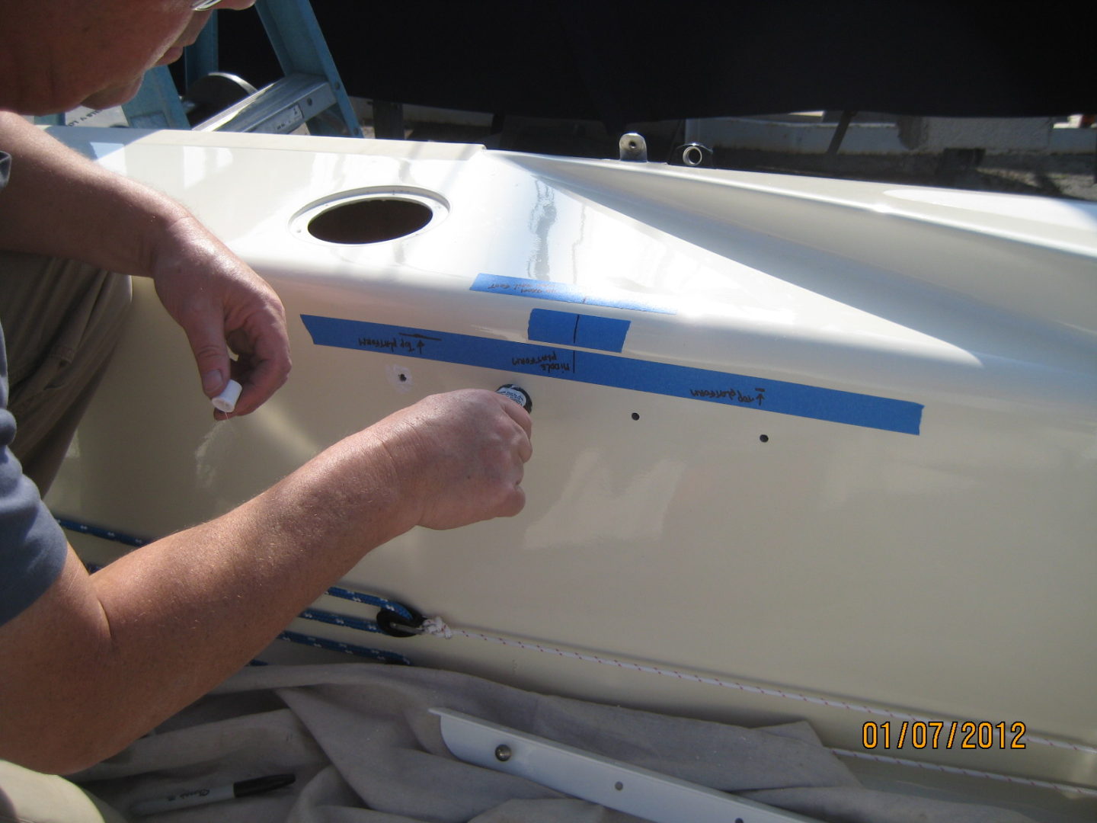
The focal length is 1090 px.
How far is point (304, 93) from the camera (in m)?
1.661
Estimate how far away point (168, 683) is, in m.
0.657
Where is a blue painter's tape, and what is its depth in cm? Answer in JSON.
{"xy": [621, 372], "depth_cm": 79.4}
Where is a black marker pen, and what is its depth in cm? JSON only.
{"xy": [213, 795], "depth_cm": 92.1}
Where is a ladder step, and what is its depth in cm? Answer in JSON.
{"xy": [276, 107], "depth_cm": 160.9}
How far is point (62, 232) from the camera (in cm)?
87.9
